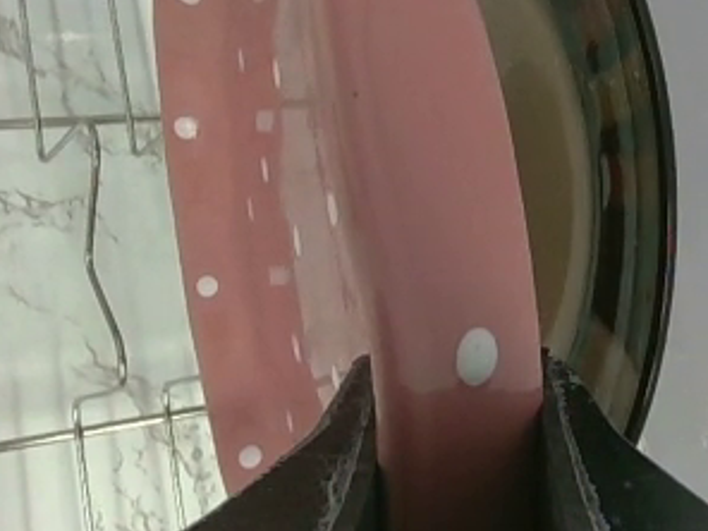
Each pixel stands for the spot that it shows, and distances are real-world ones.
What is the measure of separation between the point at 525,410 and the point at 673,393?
35.8 cm

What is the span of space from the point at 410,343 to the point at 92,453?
0.903ft

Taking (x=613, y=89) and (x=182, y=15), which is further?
(x=182, y=15)

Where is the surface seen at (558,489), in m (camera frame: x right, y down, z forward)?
(0.022, 0.024, 0.100)

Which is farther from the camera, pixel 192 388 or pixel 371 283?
pixel 192 388

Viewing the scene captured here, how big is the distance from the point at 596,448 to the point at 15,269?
0.978 feet

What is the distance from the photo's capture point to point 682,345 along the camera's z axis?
1.412 ft

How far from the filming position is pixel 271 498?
0.092 m

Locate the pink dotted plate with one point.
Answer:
(319,197)

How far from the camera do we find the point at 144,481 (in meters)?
0.362

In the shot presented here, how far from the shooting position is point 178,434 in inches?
14.47

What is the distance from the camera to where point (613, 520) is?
8.1 centimetres

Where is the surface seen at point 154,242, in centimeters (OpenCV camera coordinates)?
(-7.6, -0.9, 37.5)

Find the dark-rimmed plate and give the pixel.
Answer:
(594, 147)

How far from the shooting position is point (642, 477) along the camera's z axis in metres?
0.092

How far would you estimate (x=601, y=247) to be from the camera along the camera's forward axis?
0.659 feet

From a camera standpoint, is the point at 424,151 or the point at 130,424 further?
the point at 130,424

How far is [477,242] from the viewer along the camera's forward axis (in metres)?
0.112

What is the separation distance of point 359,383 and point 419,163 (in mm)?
34
